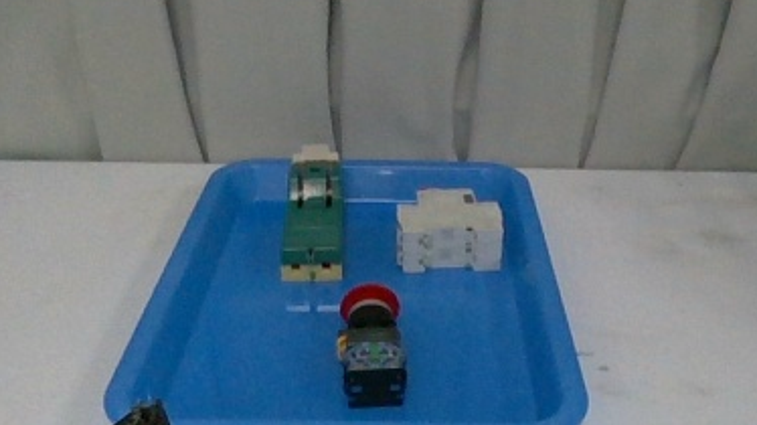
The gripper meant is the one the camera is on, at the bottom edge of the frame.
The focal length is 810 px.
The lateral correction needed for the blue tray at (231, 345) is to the left.
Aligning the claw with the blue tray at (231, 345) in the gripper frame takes 12.6 cm to the left and 25.1 cm down.
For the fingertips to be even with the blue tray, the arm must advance 34.7 cm.
